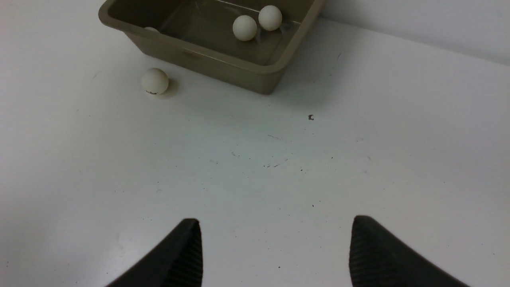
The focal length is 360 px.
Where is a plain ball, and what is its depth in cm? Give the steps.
Location: (154, 78)
Edges: (141, 81), (168, 81)
Span in the image = 168 − 141 = 27 px
Physical span ≈ 3.9 cm
Distance = focal length × physical span / span in the image = 360 × 3.9 / 27 = 52.0 cm
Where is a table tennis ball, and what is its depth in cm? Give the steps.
Location: (245, 24)
Edges: (232, 28), (256, 28)
Span in the image = 256 − 232 = 24 px
Physical span ≈ 3.9 cm
Distance = focal length × physical span / span in the image = 360 × 3.9 / 24 = 58.5 cm
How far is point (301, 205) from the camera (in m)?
0.466
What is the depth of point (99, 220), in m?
0.468
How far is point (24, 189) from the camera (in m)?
0.496
